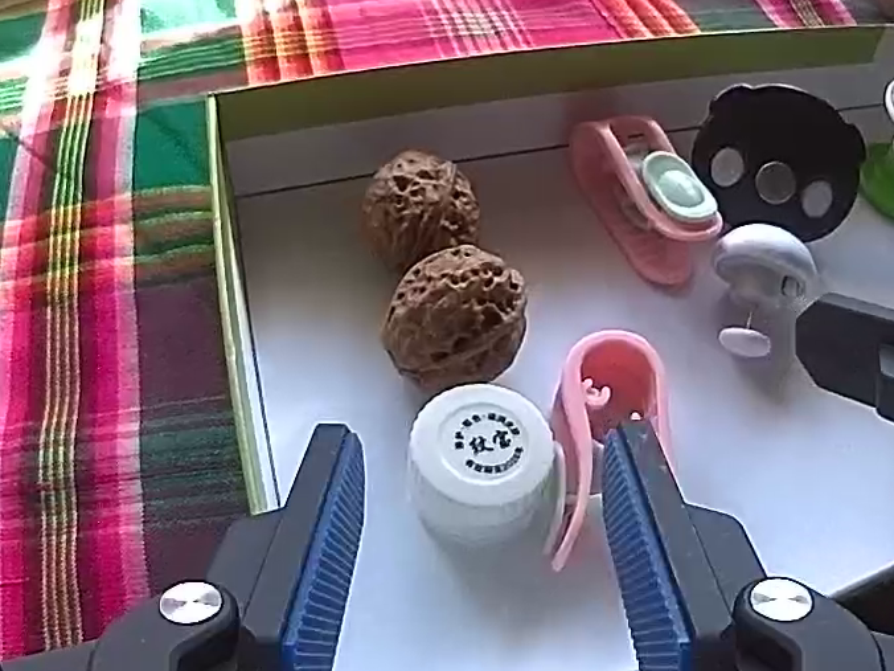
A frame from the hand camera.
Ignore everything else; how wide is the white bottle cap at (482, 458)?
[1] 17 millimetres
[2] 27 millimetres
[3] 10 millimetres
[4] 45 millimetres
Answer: [2]
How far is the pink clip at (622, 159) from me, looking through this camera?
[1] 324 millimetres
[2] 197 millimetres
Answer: [2]
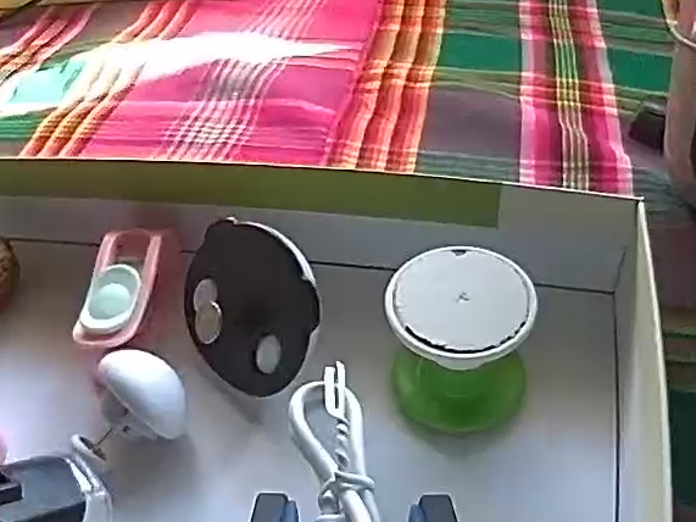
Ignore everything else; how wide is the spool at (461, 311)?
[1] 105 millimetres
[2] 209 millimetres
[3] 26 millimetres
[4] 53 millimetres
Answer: [3]
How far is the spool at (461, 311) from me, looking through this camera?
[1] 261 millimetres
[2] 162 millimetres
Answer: [2]
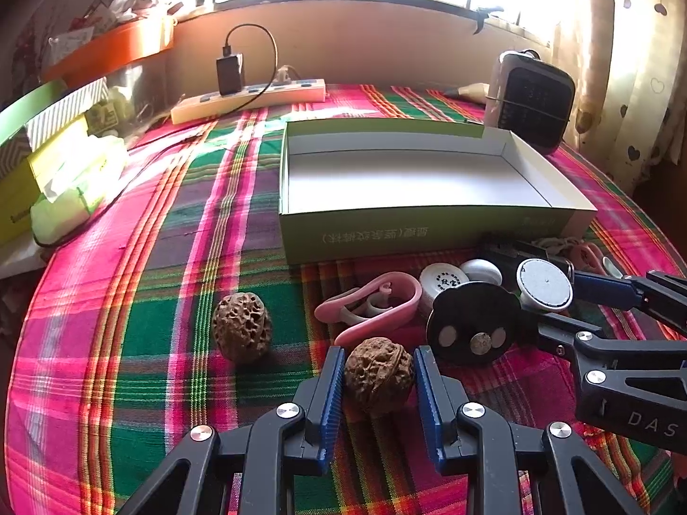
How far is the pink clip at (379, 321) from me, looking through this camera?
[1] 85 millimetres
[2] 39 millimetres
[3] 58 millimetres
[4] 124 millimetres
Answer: [4]
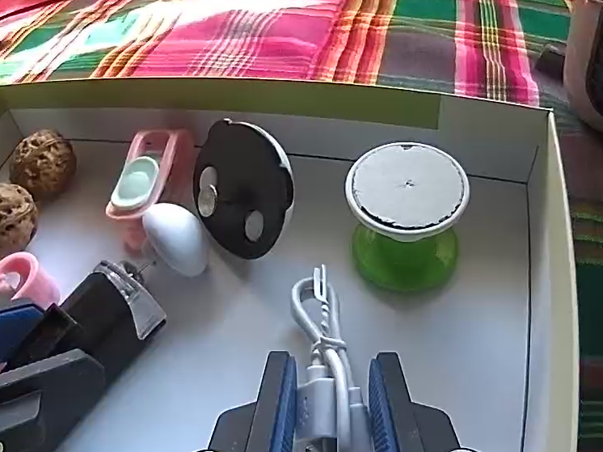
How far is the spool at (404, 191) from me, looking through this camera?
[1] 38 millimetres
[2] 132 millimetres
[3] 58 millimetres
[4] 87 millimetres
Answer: [2]
